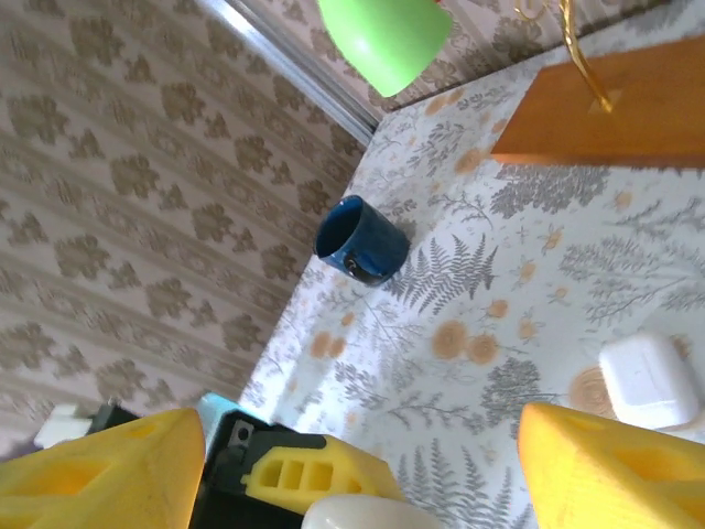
Operator: the depth at pixel (378, 137)? Use centimetres. Just the number.
Robot: 77.4
Operator: Find which of pixel (302, 343) and pixel (88, 430) lies farther from the camera.
Robot: pixel (302, 343)
Operator: Kindly provide the distance between pixel (302, 343) and pixel (294, 364). Use centimetres. Just the number.
Robot: 3.1
Operator: Estimate how far from the lens pixel (156, 497) is. Use centimetres. Just the number.
Robot: 7.4
